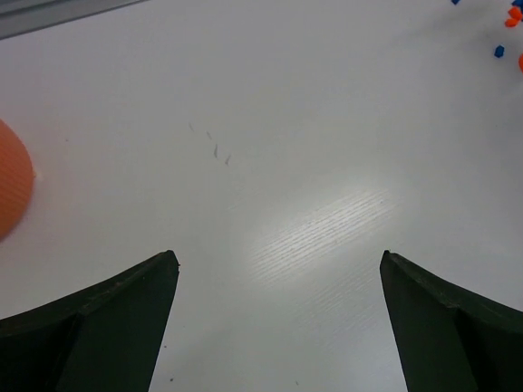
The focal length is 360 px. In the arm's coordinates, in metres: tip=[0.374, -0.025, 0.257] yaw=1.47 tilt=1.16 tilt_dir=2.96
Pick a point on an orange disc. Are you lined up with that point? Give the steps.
Orange disc: at (16, 174)
Spot straight below the gripper: (244, 298)
Offset right in the picture ≈ -0.210 m
Offset up in the picture ≈ 0.104 m
Picture right, in the arm's axes = (cos(yaw), sin(yaw)) = (cos(1.47), sin(1.47)) = (0.101, 0.995)
Picture up, in the arm's axes = (-sin(yaw), cos(yaw)) = (-0.995, 0.101)
Move = offset right * picture right + offset up * picture up = -0.210 * (0.101, 0.995) + 0.104 * (-0.995, 0.101) = (-0.125, -0.198) m
New position = tip + move = (0.374, -0.025) + (-0.125, -0.198) = (0.249, -0.223) m
Length of the move = sqrt((-0.125)^2 + (-0.198)^2) = 0.234 m
Lined up (within 0.02 m)? 0.234 >= 0.02, so no
